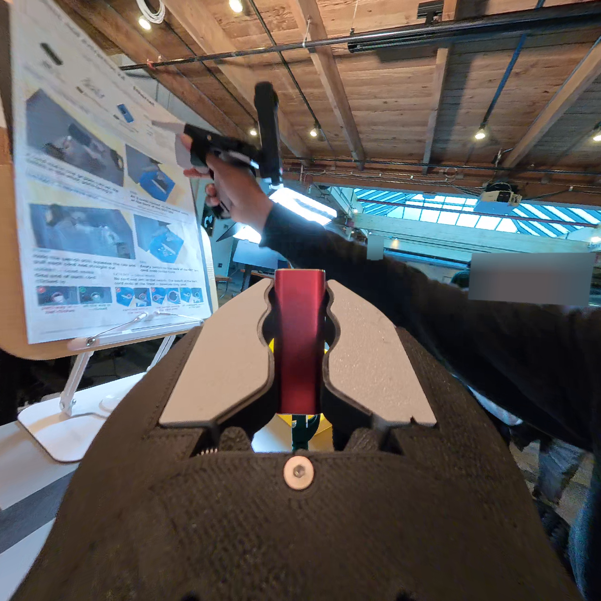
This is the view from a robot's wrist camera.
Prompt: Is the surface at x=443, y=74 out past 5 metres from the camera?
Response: No.

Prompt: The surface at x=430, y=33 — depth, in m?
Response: 2.03 metres.

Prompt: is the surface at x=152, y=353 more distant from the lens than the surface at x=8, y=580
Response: Yes.

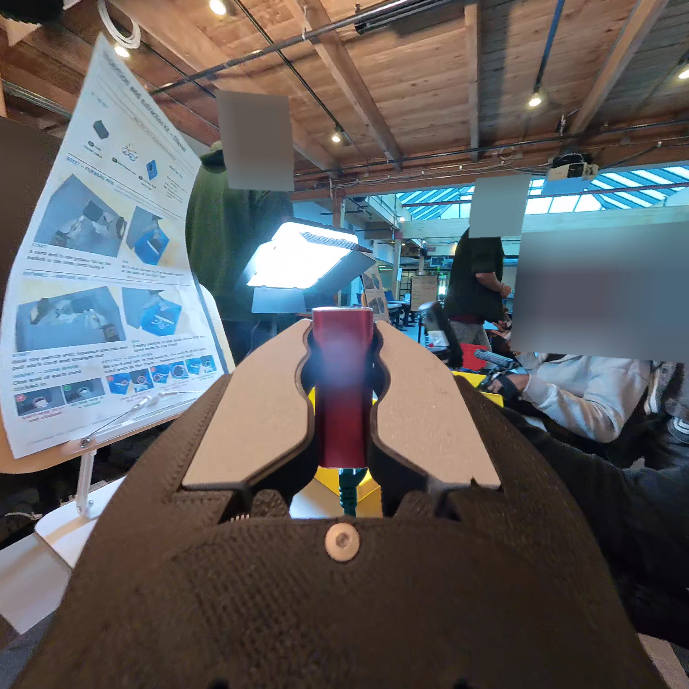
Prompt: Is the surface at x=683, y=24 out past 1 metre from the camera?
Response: Yes.

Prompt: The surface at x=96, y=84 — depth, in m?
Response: 0.39 metres.

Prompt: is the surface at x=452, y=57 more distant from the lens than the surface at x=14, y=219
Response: Yes.

